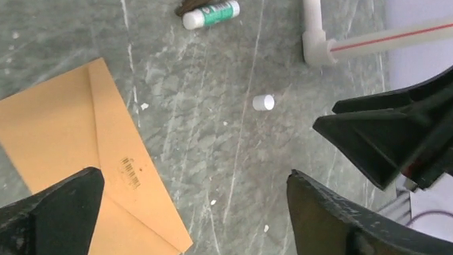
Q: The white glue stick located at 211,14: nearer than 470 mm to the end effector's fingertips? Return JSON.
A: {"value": true}
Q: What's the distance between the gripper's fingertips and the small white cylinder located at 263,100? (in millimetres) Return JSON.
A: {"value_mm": 306}
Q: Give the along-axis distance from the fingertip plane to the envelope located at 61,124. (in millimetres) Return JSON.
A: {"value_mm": 112}
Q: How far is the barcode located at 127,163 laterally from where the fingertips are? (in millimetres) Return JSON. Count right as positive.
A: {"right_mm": -73}
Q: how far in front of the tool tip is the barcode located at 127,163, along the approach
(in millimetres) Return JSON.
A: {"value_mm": 109}
